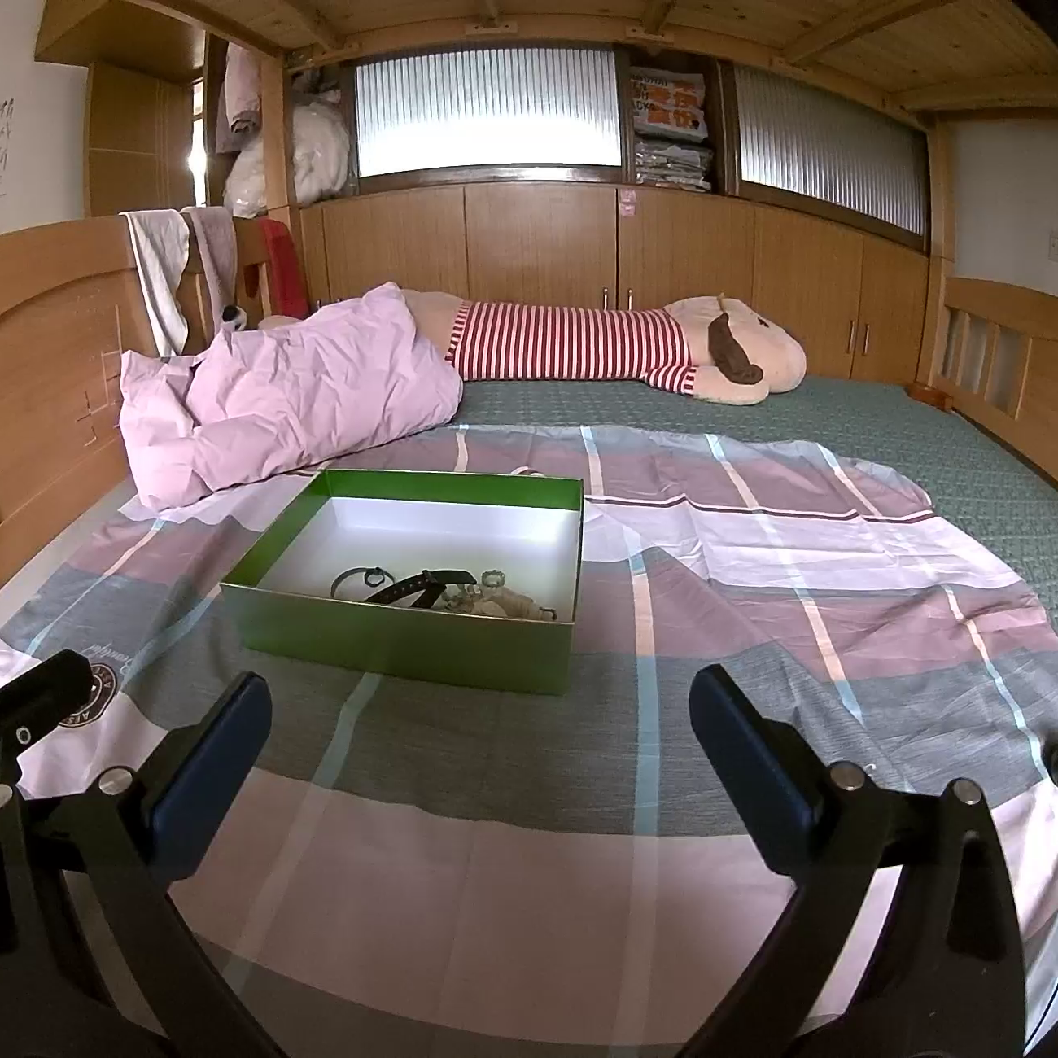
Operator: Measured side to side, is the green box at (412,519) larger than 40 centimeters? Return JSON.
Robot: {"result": false}
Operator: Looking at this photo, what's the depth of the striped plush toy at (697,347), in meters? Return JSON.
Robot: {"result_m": 0.948}
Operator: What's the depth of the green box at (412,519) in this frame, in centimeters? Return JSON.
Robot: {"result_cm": 53.0}
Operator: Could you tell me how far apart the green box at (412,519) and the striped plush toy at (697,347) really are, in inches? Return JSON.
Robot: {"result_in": 30.4}
